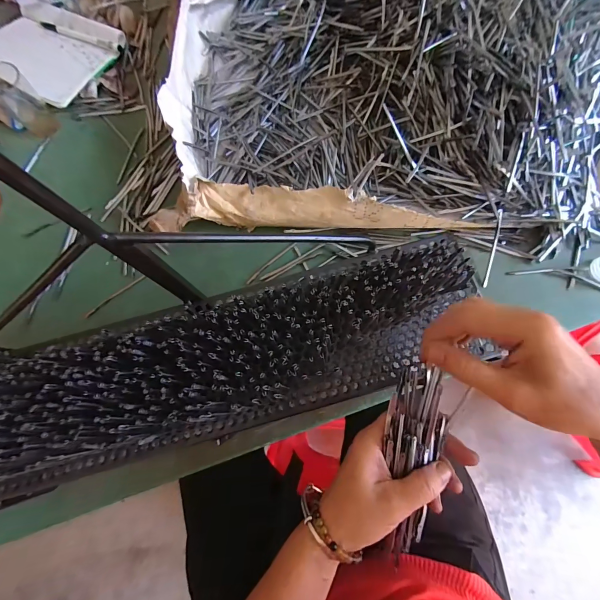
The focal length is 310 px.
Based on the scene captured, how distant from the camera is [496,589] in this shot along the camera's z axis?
357 millimetres

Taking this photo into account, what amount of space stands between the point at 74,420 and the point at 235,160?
378 millimetres

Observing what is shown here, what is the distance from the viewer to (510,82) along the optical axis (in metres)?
0.387

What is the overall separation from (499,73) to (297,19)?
0.330 meters

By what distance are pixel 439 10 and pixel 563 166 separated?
0.265m

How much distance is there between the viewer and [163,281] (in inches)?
10.83

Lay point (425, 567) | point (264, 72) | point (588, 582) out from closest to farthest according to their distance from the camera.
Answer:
point (425, 567) < point (264, 72) < point (588, 582)

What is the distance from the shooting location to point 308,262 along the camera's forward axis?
1.415 feet

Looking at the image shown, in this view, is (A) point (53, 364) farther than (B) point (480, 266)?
No

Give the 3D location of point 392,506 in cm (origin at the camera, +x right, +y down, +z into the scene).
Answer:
(6.9, 15.4, 23.0)

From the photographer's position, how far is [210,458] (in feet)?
1.224

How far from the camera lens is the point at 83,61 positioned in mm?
506

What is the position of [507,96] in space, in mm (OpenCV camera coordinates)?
(265, -261, 393)

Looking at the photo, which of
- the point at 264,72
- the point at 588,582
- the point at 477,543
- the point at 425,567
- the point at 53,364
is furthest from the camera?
the point at 588,582

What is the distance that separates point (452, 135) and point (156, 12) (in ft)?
1.830

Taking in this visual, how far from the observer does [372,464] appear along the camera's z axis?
0.246 m

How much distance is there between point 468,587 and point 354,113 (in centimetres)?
63.0

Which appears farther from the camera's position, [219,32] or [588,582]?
[588,582]

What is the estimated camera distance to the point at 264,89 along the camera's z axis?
1.604ft

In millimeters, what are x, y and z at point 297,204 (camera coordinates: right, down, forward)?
(-3, -129, 414)

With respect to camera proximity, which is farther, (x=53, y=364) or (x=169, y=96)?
(x=169, y=96)

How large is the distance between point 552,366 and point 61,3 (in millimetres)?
889

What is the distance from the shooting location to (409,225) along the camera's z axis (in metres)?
0.419
